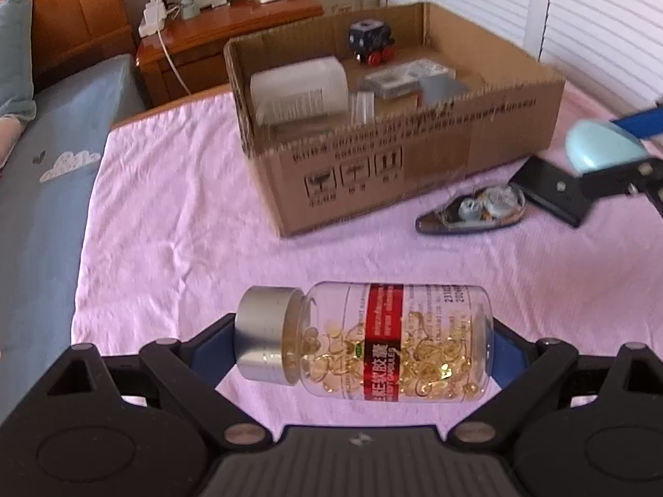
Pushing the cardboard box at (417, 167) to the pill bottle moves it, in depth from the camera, closer
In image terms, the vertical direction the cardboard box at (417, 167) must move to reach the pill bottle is down.
